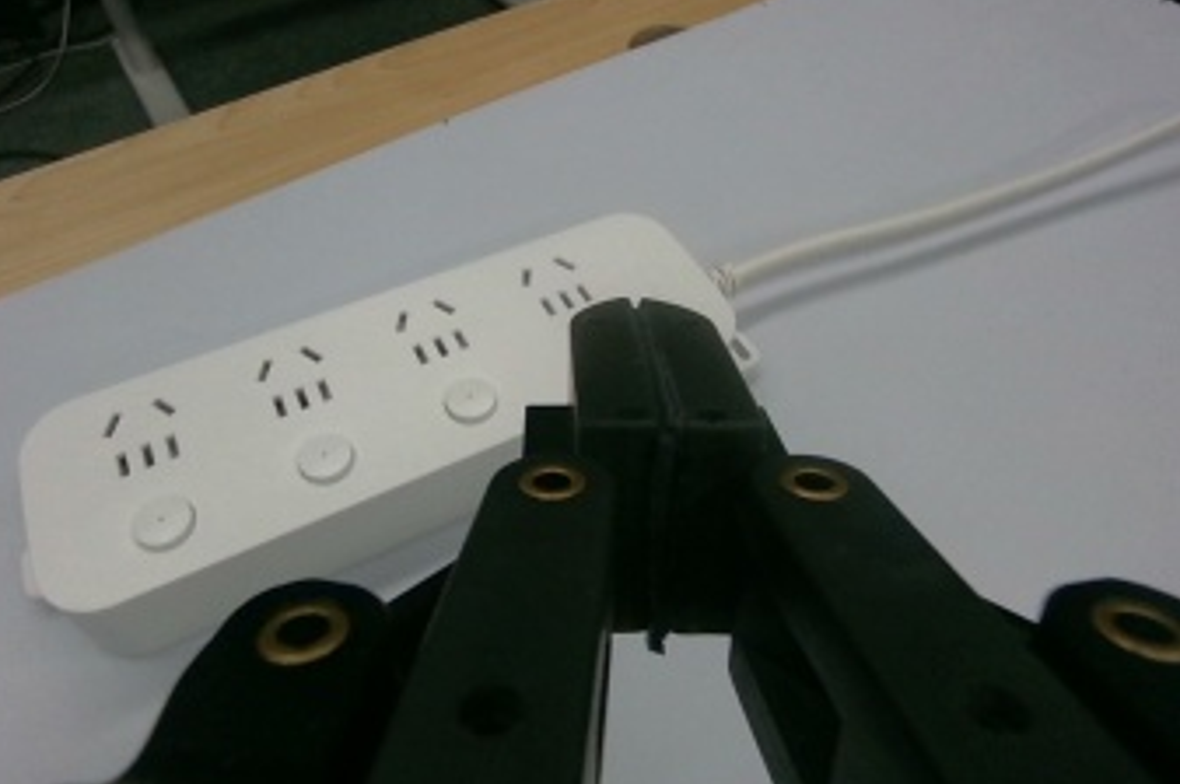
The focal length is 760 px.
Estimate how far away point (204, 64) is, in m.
1.53
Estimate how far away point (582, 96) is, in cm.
36.2
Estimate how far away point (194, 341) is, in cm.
26.6
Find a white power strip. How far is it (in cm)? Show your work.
Pixel: (222, 477)
Edges: (27, 562), (704, 275)
Span in pixels = √((704 − 27)² + (562 − 275)²) = 735 px
Real span ≈ 20.1 cm
Depth = focal length × real span / span in pixels = 760 × 20.1 / 735 = 20.8 cm
